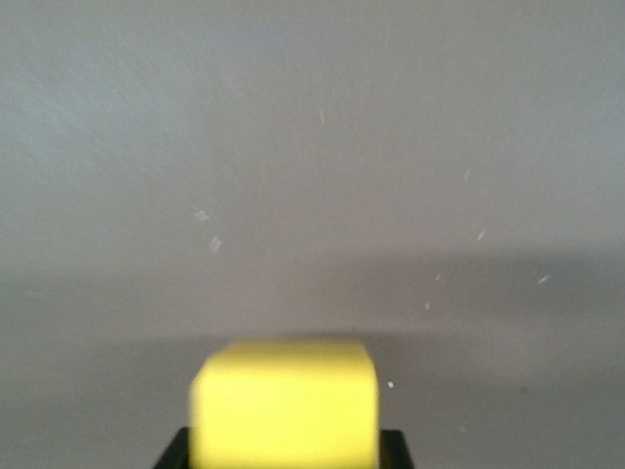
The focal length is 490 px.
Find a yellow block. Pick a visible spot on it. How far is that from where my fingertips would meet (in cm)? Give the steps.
Where the fingertips would meet: pixel (294, 455), depth ≈ 16.4 cm
Yellow block: pixel (281, 411), depth ≈ 11.9 cm
Forward = object depth - fingertip depth = 11.9 - 16.4 = -4.5 cm
Right of the fingertips ≈ 0.0 cm
Down from the fingertips ≈ -2.7 cm
Total distance = √(forward² + right² + down²) = √((-4.5)² + 0.0² + (-2.7)²) = 5.2 cm
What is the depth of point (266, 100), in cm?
20.7
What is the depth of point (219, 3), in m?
0.200
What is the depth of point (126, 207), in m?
0.217
